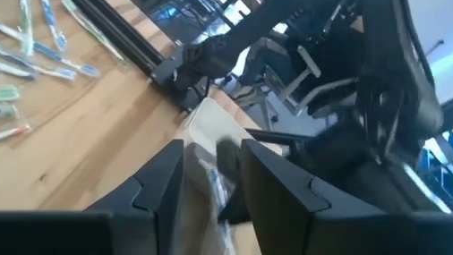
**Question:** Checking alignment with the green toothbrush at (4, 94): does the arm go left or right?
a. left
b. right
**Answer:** a

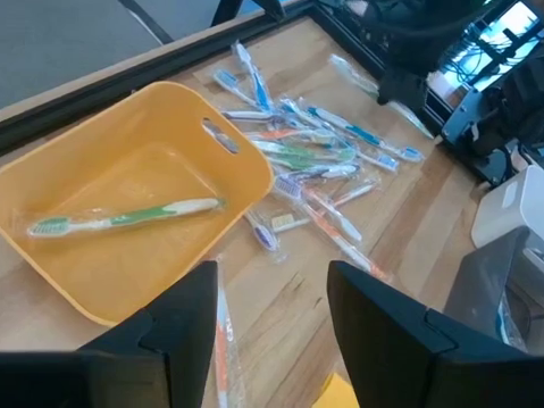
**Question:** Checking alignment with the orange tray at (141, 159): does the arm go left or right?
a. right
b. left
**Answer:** b

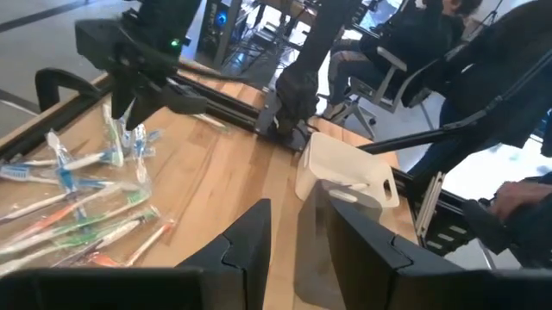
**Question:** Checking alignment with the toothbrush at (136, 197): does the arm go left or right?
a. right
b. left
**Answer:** b

